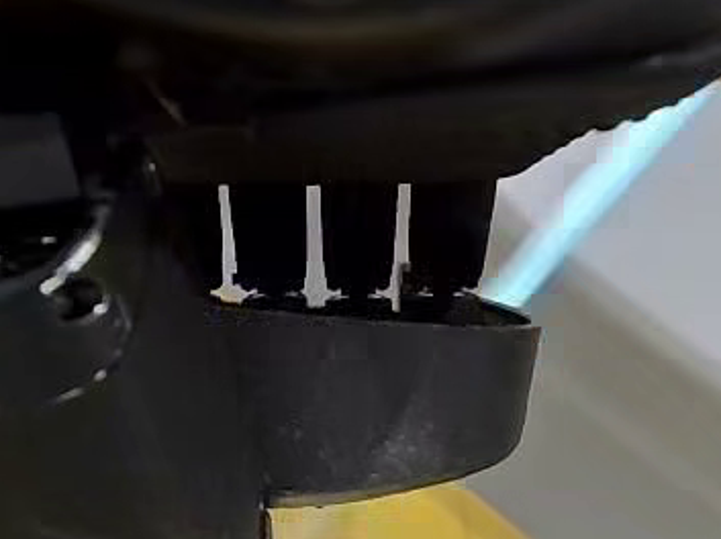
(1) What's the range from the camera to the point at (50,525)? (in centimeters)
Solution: 5.8 centimeters
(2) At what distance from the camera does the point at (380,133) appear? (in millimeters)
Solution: 65 millimeters
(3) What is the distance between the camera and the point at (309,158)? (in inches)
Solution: 2.7 inches
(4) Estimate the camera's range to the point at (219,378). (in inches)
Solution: 2.7 inches
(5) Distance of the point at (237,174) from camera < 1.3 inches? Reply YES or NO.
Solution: NO
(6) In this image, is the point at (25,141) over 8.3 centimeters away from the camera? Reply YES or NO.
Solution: NO
